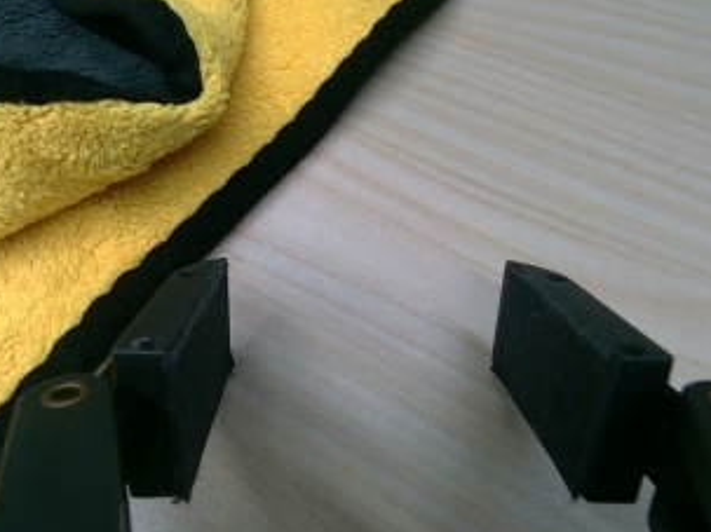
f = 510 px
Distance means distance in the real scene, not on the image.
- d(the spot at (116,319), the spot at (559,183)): 11.5 centimeters
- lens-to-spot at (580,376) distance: 6.9 centimeters
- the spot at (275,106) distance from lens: 14.3 centimeters
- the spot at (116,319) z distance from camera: 10.4 centimeters
